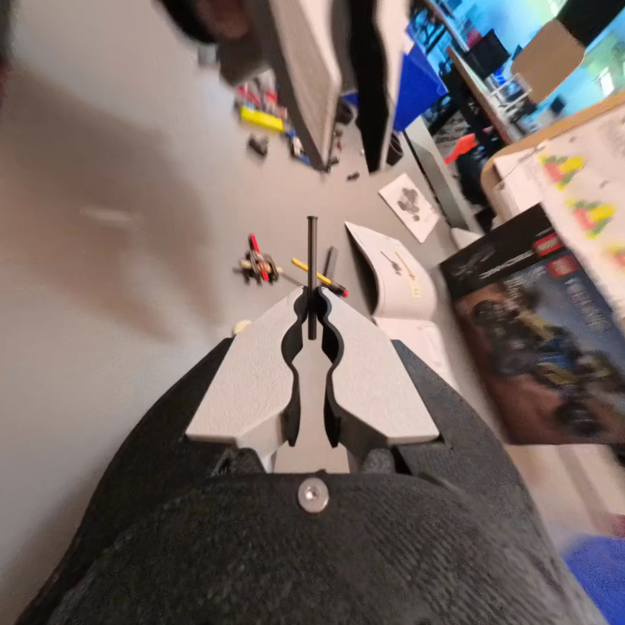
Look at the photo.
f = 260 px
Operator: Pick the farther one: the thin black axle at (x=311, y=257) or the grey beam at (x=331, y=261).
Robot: Probably the grey beam.
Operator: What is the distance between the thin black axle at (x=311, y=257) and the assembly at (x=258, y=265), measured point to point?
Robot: 8.7 centimeters or so.
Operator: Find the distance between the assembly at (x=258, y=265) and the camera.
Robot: That's 21.1 centimeters.
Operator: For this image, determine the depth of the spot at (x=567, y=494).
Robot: Around 33.9 centimeters.
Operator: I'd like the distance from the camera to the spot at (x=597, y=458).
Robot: The spot at (x=597, y=458) sits about 44.0 centimeters away.
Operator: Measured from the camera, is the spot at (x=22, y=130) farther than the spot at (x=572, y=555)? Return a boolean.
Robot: false
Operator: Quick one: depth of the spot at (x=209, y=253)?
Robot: 20.2 centimeters.
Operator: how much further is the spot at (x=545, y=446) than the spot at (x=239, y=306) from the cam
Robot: About 16.2 centimeters further away.
